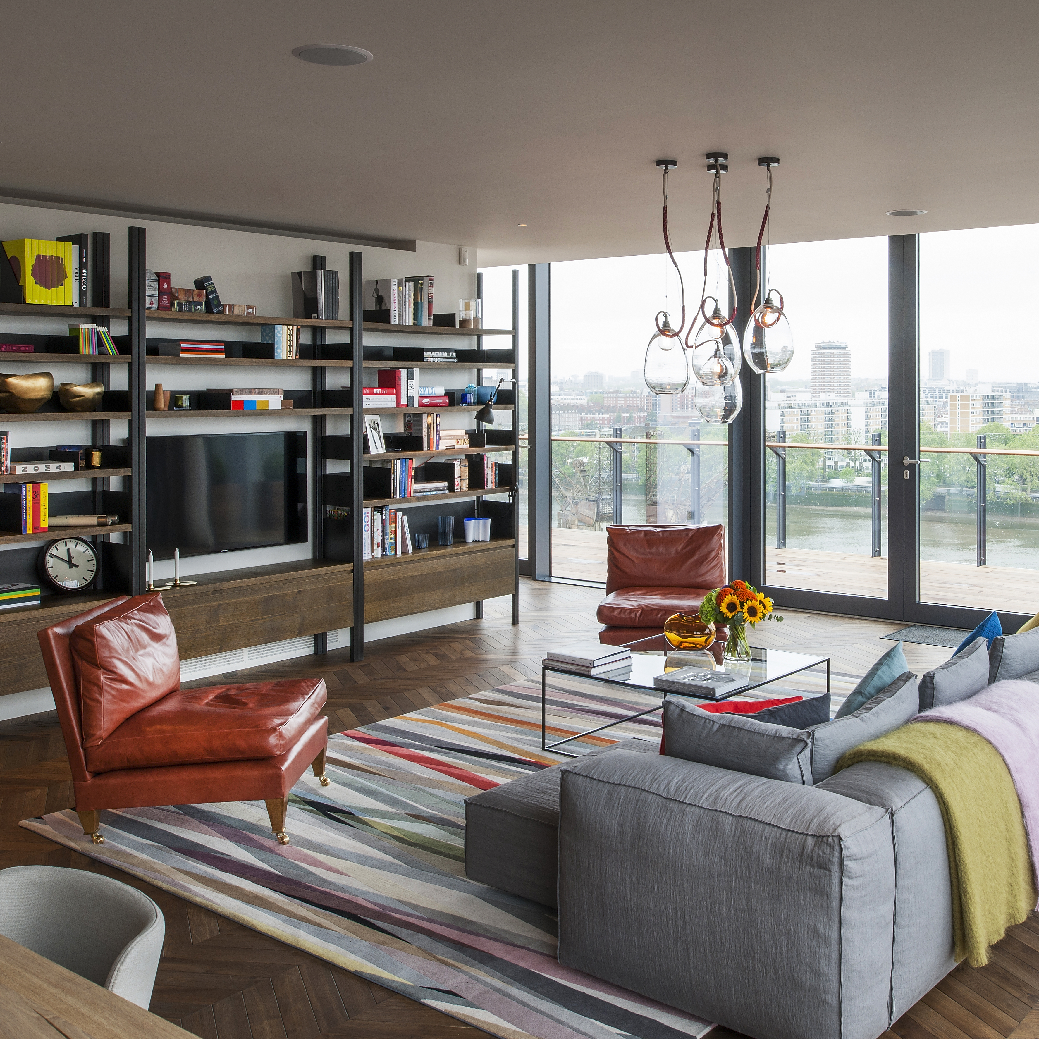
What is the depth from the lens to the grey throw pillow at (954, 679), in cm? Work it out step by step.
Edges: (919, 704), (989, 658)
Actual span across the view ≈ 24.9 cm
Span in pixels = √((989 - 919)² + (704 - 658)²) = 84 px
Focal length ≈ 1270 px
Depth = focal length · actual span / span in pixels = 1270 · 24.9 / 84 = 376.5 cm
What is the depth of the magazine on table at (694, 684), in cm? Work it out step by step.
Edges: (656, 675), (737, 688)
Actual span across the view ≈ 32.2 cm
Span in pixels = √((737 - 656)² + (688 - 675)²) = 82 px
Depth = focal length · actual span / span in pixels = 1270 · 32.2 / 82 = 498.7 cm
